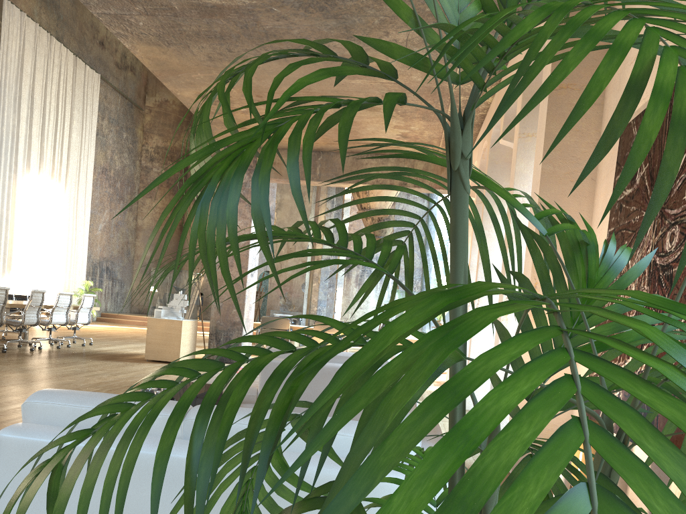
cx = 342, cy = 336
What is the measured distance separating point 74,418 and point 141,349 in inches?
413

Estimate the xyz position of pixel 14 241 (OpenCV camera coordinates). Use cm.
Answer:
(-939, -272, 1682)

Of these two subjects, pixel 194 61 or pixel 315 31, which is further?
pixel 194 61

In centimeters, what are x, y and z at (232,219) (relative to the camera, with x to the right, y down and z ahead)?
(-12, -12, 63)

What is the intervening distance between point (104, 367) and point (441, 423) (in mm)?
4982

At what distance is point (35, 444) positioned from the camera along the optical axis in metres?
1.71

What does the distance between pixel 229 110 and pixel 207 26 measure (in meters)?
6.18

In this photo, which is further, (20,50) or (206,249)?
(20,50)

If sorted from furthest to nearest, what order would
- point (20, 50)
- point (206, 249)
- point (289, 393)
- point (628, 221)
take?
point (20, 50) → point (628, 221) → point (206, 249) → point (289, 393)

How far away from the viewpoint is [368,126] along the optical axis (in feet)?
28.6

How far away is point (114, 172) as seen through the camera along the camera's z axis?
22.5 meters

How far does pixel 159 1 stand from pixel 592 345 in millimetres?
6221

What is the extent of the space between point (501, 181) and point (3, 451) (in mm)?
6603

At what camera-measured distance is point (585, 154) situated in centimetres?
413

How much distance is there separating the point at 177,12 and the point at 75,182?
15868 millimetres

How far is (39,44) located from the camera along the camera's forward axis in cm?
1719

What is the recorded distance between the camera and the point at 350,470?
32cm

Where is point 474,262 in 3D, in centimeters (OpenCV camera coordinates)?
(183, -103, 820)

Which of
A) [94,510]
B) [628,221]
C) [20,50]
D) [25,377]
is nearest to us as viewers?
[94,510]

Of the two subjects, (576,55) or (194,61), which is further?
(194,61)

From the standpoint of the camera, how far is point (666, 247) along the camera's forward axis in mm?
2740

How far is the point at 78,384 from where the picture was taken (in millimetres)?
6656

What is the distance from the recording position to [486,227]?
7.23 meters
